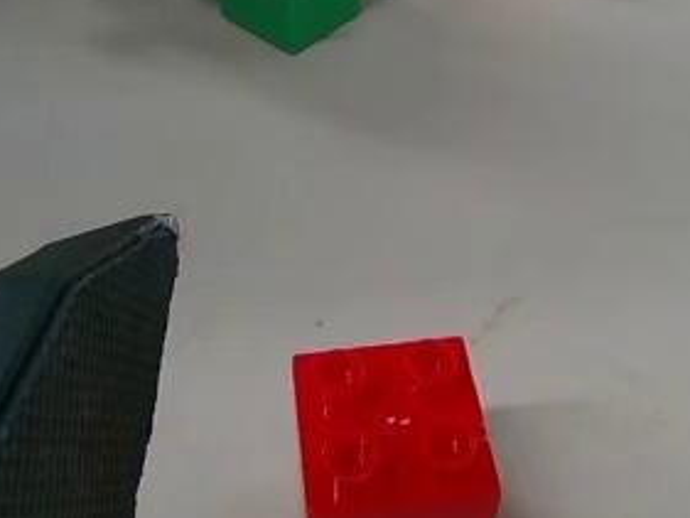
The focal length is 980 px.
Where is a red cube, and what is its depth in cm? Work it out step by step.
Pixel: (396, 472)
Endpoints: (303, 483), (494, 464)
Size in pixels = √((494 - 303)² + (483 - 464)²) = 192 px
Physical size ≈ 2.9 cm
Depth = focal length × physical size / size in pixels = 980 × 2.9 / 192 = 14.8 cm
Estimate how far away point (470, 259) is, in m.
0.229
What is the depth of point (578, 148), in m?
0.259
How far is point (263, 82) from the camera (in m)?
0.273
